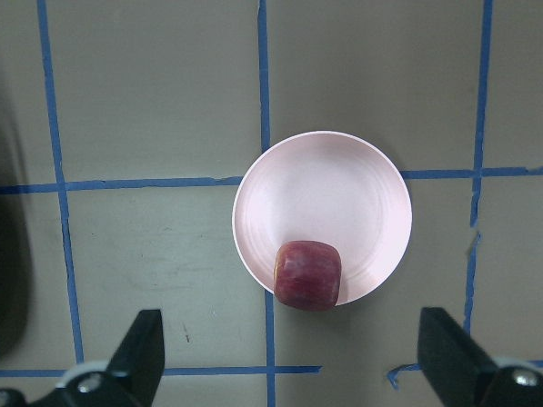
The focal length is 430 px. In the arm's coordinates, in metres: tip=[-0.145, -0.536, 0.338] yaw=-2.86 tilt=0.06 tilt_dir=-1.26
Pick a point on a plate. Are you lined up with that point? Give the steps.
Plate: at (323, 186)
Going straight down, the gripper lands at: (277, 207)
Error right in the picture ≈ 0.052 m
Error up in the picture ≈ 0.022 m
Picture right, in the arm's axes = (cos(yaw), sin(yaw)) = (cos(-2.86), sin(-2.86)) = (-0.961, -0.278)
Picture up, in the arm's axes = (-sin(yaw), cos(yaw)) = (0.278, -0.961)
Move = error right · picture right + error up · picture up = 0.052 · (-0.961, -0.278) + 0.022 · (0.278, -0.961) = (-0.044, -0.036) m
Target = tip + move = (-0.145, -0.536) + (-0.044, -0.036) = (-0.189, -0.572) m
Length of the move = √((-0.044)² + (-0.036)²) = 0.057 m
Lined up (within 0.02 m)? 0.057 ≥ 0.02, so no
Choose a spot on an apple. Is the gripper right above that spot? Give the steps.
Apple: at (307, 265)
Going straight down, the gripper lands at: (277, 207)
Error right in the picture ≈ 0.030 m
Error up in the picture ≈ -0.052 m
Picture right, in the arm's axes = (cos(yaw), sin(yaw)) = (cos(-2.86), sin(-2.86)) = (-0.961, -0.278)
Picture up, in the arm's axes = (-sin(yaw), cos(yaw)) = (0.278, -0.961)
Move = error right · picture right + error up · picture up = 0.030 · (-0.961, -0.278) + (-0.052) · (0.278, -0.961) = (-0.043, 0.042) m
Target = tip + move = (-0.145, -0.536) + (-0.043, 0.042) = (-0.188, -0.494) m
Length of the move = √((-0.043)² + 0.042²) = 0.060 m
Lined up (within 0.02 m)? 0.060 ≥ 0.02, so no
